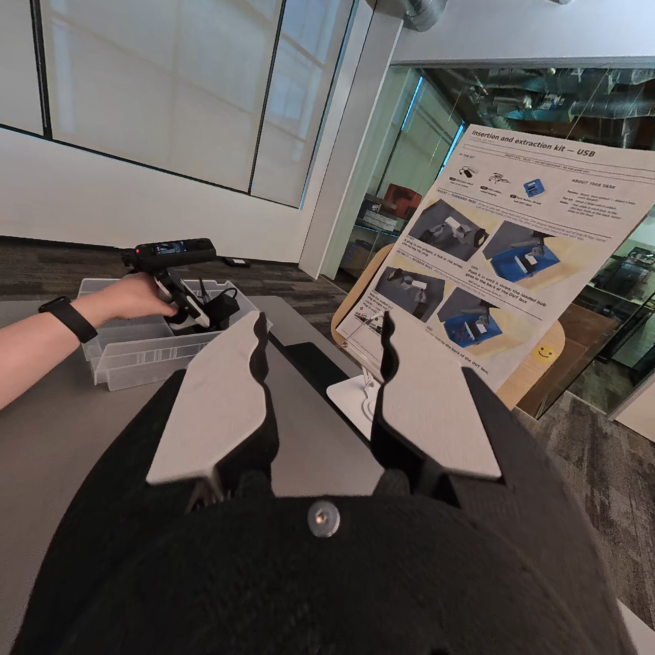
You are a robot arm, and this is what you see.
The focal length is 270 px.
* **farther from camera (point x=153, y=260 vs point x=324, y=102):** point x=324, y=102
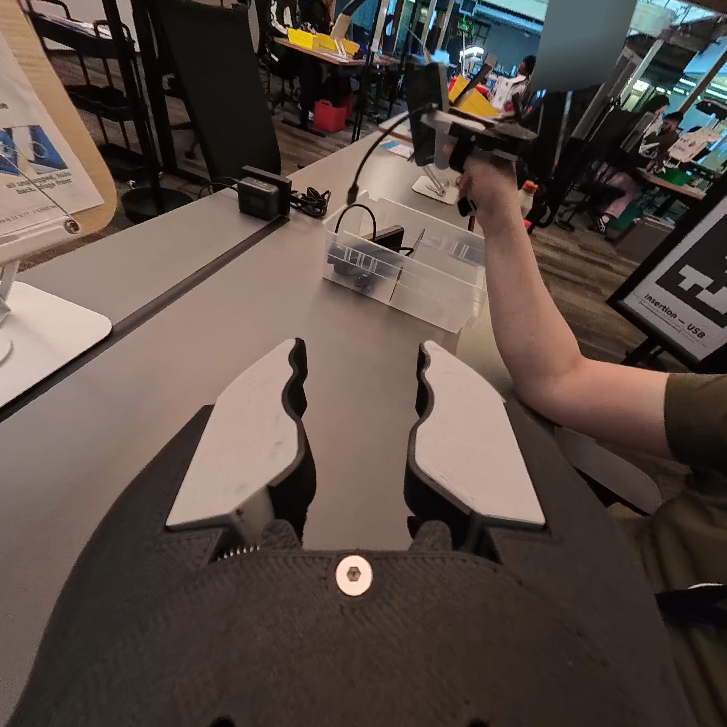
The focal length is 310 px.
* **farther from camera (point x=701, y=54 vs point x=628, y=255):** point x=701, y=54
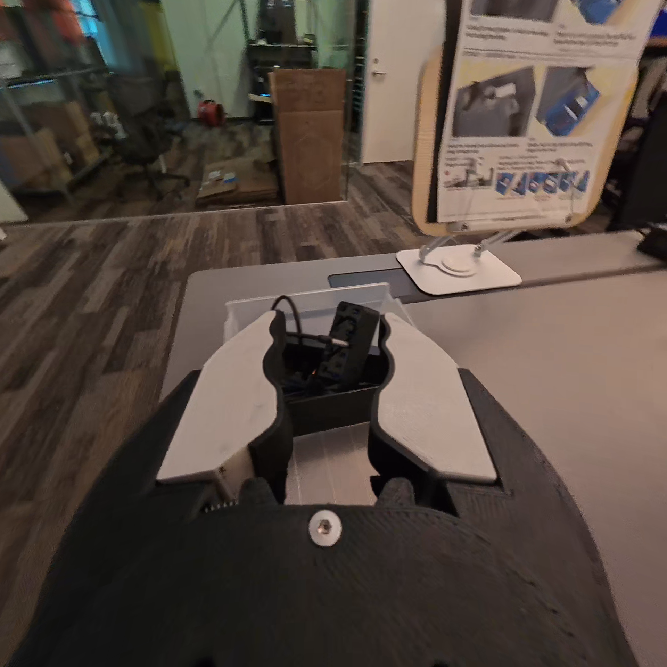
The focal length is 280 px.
* **farther from camera (point x=598, y=122 vs point x=343, y=420):** point x=598, y=122
